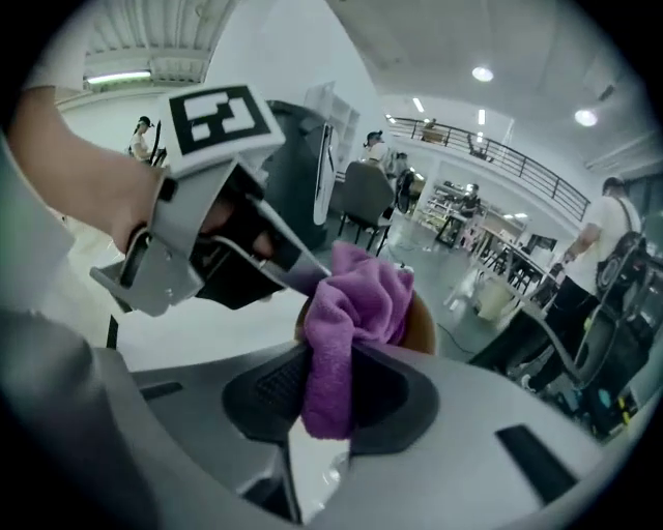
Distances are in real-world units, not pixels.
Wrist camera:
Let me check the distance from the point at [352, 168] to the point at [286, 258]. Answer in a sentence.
The Euclidean distance from the point at [352, 168] to the point at [286, 258] measures 109.2cm.

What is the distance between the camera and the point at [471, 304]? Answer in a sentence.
The point at [471, 304] is at a depth of 121.6cm.

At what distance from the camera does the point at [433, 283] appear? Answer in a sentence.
Along the camera's viewing axis, the point at [433, 283] is 138.8cm out.

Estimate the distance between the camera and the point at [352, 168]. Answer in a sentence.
As far as I can tell, the point at [352, 168] is 97.0cm from the camera.

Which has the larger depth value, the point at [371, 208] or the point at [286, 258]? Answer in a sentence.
Of the point at [371, 208] and the point at [286, 258], the more distant from the viewpoint is the point at [371, 208].

